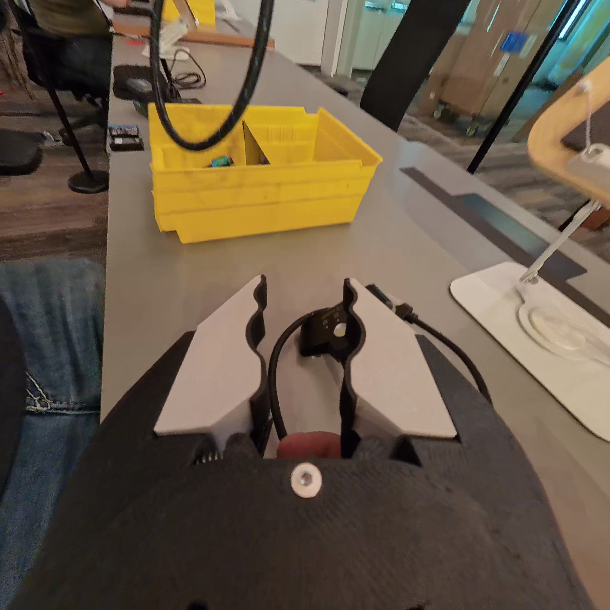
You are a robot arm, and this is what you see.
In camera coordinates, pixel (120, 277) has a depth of 0.299 m.
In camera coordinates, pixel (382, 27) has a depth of 4.004 m.
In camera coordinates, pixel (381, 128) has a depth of 0.774 m.
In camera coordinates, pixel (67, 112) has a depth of 2.110 m.
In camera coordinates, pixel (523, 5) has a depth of 2.353 m.
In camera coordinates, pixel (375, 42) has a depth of 4.108 m.
